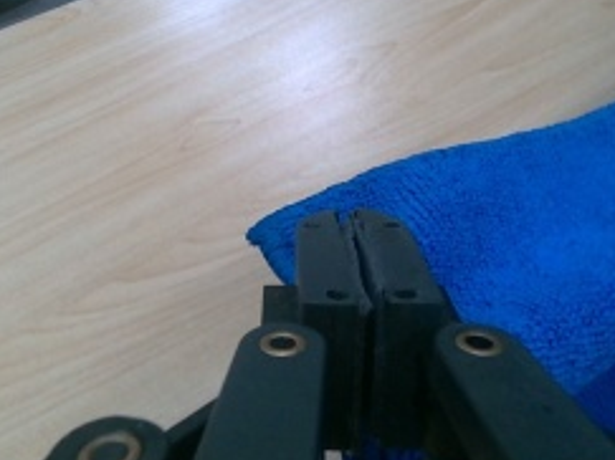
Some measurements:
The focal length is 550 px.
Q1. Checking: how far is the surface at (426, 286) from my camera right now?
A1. Roughly 8.1 centimeters.

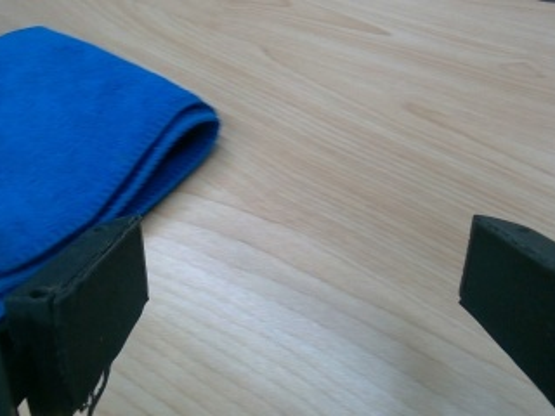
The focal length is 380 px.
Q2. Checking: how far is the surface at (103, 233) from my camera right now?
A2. Roughly 8.3 centimeters.

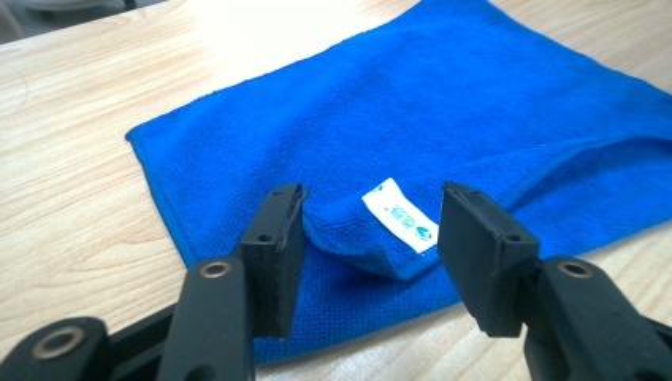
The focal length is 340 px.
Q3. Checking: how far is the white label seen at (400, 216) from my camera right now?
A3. Roughly 16.6 centimeters.

